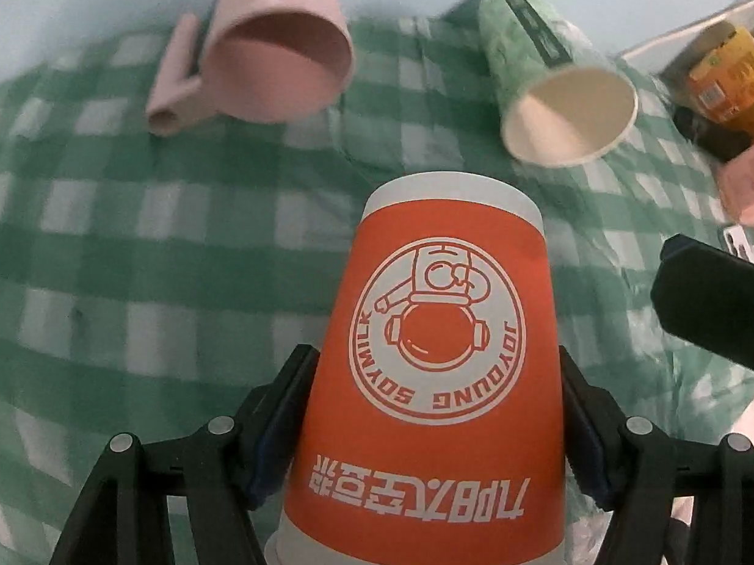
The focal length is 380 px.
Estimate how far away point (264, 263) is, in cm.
15.5
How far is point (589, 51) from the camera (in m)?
0.17
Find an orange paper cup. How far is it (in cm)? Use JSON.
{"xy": [425, 501], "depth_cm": 5.9}
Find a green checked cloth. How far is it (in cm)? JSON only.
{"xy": [126, 278], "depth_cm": 12.8}
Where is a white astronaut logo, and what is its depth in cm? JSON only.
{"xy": [438, 325], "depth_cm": 7.7}
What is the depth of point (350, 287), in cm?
9.2
